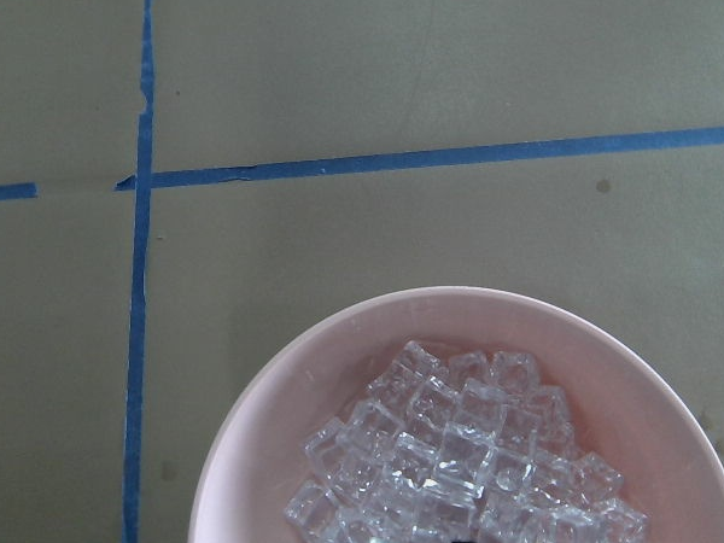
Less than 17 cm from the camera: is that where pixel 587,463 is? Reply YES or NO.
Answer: NO
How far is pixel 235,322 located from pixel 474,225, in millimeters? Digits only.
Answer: 152
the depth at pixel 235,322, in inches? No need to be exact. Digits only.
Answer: 13
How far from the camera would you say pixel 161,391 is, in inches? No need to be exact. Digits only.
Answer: 13
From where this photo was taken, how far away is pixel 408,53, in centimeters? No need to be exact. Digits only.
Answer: 35
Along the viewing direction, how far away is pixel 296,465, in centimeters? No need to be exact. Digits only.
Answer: 28
